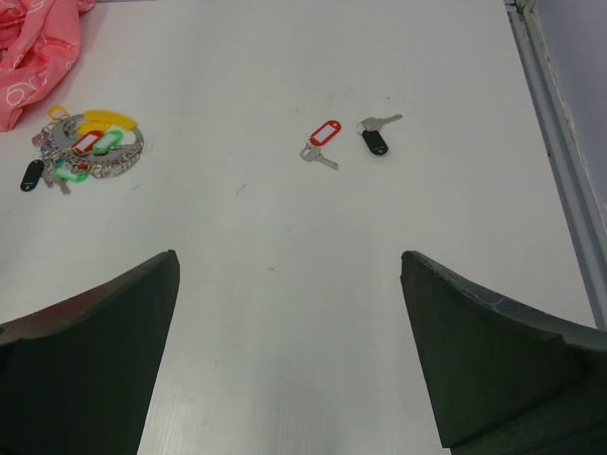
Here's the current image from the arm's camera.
Question: If the gripper's fingertips can go 0.2 metres, is the red-headed key near (323, 139) too far away to reach in a straight line?
Answer: yes

Question: Hey, if someone wanted to slide the black-headed key near (375, 139) so it lines up with the gripper, would they push it right or left in the photo?
Answer: left

